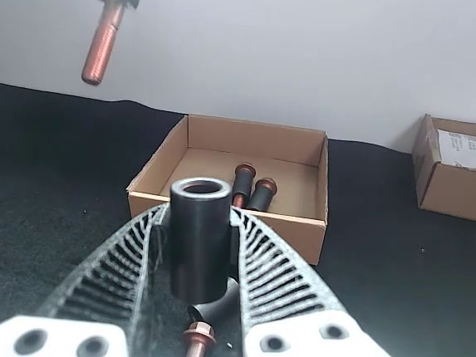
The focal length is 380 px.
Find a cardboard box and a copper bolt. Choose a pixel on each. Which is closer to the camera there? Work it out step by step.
Cardboard box: at (205, 145), depth: about 43.3 cm
Copper bolt: at (199, 335), depth: about 22.6 cm
Compare the depths: 22.6 < 43.3
Answer: copper bolt
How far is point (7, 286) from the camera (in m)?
0.274
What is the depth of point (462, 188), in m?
0.324
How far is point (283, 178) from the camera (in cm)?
38.8
